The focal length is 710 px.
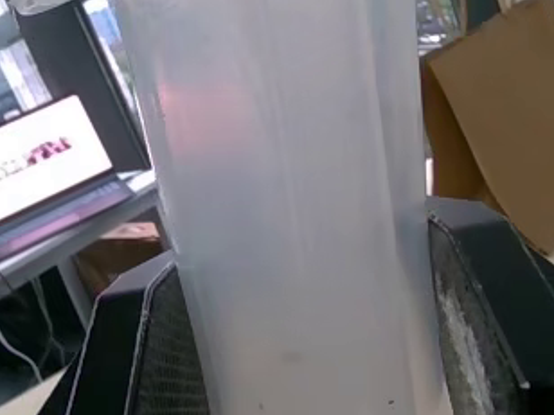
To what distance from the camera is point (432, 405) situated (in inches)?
3.64

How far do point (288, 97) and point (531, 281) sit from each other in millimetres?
32

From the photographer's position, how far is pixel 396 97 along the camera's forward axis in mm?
83

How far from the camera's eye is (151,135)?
3.35 inches

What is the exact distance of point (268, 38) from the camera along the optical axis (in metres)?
0.076

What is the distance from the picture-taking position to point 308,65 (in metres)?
0.077

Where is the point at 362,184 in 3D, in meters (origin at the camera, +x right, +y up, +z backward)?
(0.010, 0.003, -0.081)

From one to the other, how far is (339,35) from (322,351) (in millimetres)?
36

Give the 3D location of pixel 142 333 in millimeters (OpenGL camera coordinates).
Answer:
(-15, -14, -76)

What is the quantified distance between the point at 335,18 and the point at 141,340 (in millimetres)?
40

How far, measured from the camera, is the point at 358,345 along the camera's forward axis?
8.4 cm

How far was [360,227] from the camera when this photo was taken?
82 mm

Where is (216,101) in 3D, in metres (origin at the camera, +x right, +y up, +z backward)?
(-0.007, 0.012, -0.079)

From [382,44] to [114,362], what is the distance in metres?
0.045

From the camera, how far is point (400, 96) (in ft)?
0.272

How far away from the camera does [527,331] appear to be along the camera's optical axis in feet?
0.216

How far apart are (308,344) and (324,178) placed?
0.020 meters
